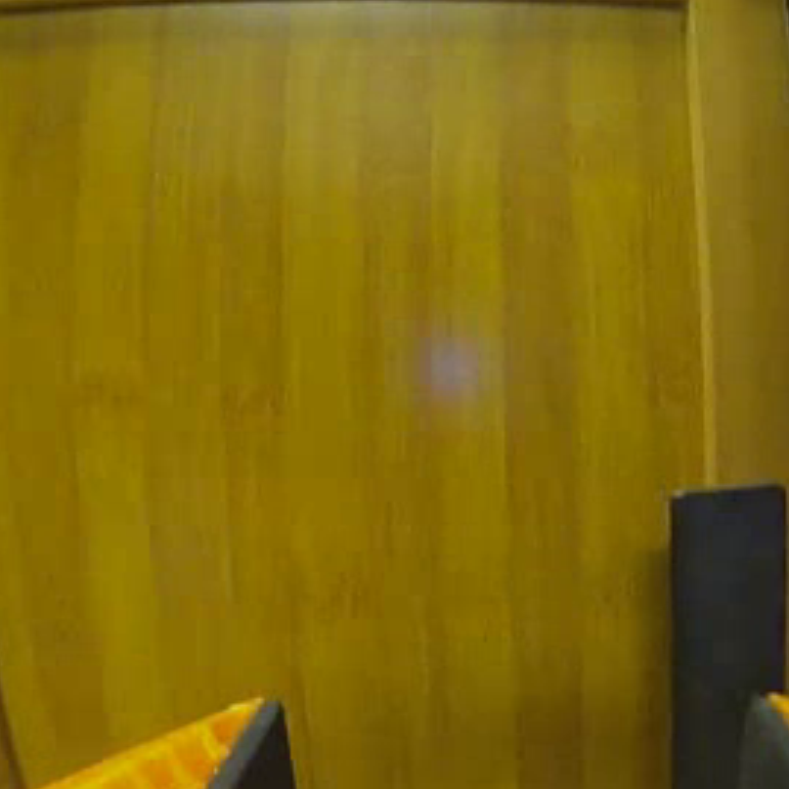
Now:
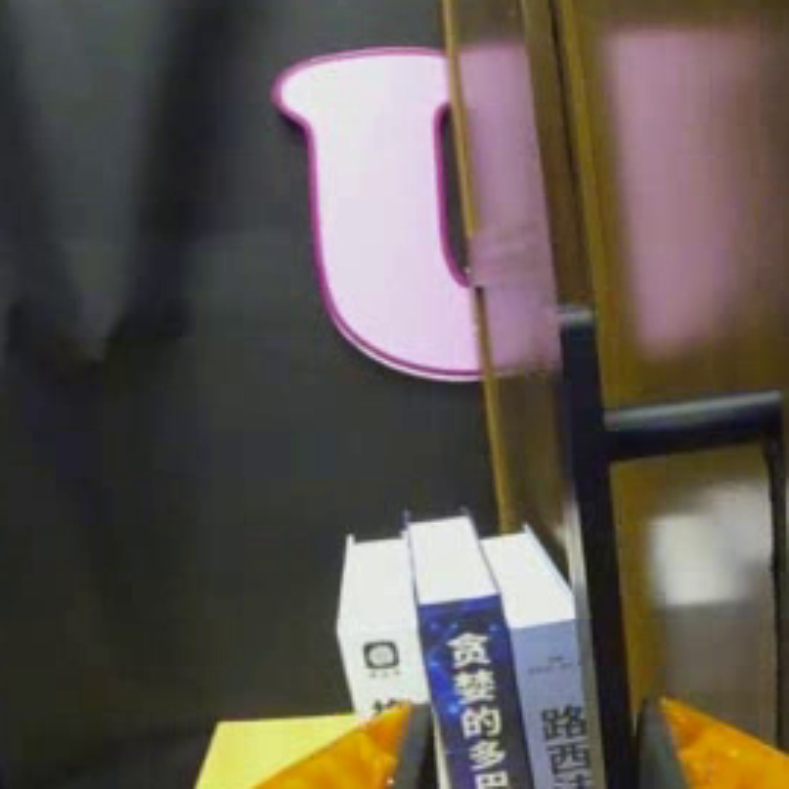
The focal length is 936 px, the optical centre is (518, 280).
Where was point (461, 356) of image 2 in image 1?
hidden
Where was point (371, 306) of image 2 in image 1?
hidden
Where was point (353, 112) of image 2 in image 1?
hidden
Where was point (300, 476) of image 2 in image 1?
out of view
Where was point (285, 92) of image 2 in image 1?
out of view
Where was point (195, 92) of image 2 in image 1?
out of view
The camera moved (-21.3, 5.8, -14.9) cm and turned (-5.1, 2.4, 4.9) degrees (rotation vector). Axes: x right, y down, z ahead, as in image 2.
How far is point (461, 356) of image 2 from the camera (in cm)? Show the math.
In image 1: hidden, so can't triangulate
Depth ≈ 72.0 cm
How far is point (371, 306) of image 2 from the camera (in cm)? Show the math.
In image 1: hidden, so can't triangulate
Depth ≈ 71.0 cm
